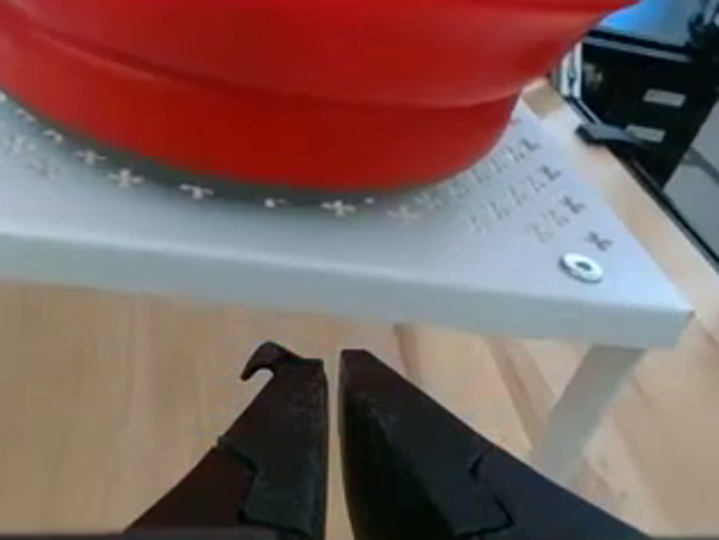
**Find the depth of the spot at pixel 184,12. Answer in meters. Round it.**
0.12 meters

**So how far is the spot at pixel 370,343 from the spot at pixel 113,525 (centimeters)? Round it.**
15 centimeters

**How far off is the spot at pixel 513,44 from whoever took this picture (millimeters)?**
134 millimeters

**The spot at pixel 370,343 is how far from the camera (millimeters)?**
353 millimeters

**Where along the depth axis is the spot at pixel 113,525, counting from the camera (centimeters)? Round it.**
24 centimeters

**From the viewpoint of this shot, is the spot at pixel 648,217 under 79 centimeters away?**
Yes

